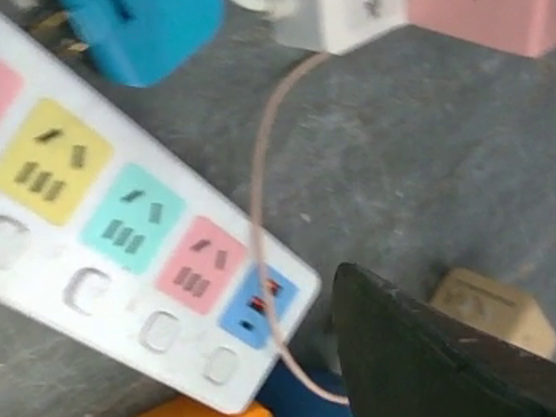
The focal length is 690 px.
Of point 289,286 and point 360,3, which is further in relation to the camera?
point 289,286

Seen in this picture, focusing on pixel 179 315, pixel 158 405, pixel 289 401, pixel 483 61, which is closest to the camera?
pixel 179 315

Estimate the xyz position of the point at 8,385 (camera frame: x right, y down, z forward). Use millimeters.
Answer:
(-110, 73, 269)

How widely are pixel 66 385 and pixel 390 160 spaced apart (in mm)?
212

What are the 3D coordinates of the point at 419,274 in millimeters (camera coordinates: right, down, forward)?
(83, 40, 449)

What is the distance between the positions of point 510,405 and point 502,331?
364mm

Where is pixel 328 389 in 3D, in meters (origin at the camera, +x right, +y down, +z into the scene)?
(0.023, 0.091, 0.361)

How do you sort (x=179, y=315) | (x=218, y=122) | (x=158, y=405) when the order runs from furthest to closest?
(x=158, y=405), (x=218, y=122), (x=179, y=315)

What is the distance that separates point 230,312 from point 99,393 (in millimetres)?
71

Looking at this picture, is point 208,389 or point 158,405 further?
point 158,405

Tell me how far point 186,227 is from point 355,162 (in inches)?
5.30

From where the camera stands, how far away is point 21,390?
0.900 ft

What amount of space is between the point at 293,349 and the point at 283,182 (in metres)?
0.10

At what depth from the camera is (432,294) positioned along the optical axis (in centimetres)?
46.6

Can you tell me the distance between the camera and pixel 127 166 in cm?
24.3

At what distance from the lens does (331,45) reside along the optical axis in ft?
0.98

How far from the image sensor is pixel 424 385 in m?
0.11

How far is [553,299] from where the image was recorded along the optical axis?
1.930 ft

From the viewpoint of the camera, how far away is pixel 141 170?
24.7 cm

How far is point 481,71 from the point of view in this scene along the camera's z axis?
1.412 ft

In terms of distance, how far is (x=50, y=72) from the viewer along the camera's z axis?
0.21 metres

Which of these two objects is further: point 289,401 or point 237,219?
point 289,401

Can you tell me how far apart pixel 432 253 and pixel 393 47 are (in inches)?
5.55
